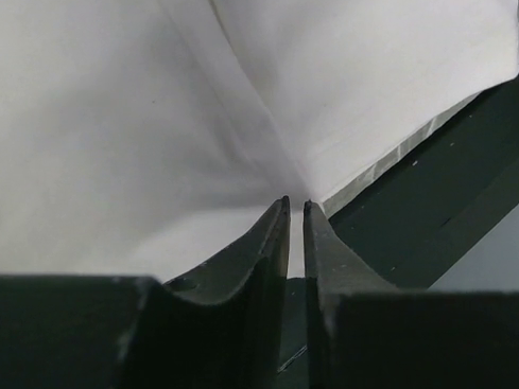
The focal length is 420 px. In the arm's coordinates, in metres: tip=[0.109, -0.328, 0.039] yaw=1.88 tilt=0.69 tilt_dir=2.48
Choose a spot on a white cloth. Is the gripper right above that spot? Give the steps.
White cloth: at (142, 123)
Spot straight below the gripper: (269, 184)
Error right in the image ~ -0.041 m
Error up in the image ~ 0.034 m
Image right, in the arm's axes = (cos(yaw), sin(yaw)) = (cos(1.88), sin(1.88)) = (-0.304, 0.953)
Image up, in the arm's axes = (-sin(yaw), cos(yaw)) = (-0.953, -0.304)
Move = error right * image right + error up * image up = -0.041 * (-0.304, 0.953) + 0.034 * (-0.953, -0.304) = (-0.020, -0.049) m
Target = tip + move = (0.109, -0.328) + (-0.020, -0.049) = (0.089, -0.377) m
Distance to move = sqrt((-0.020)**2 + (-0.049)**2) = 0.053 m
Lined up (within 0.02 m)? 0.053 >= 0.02, so no
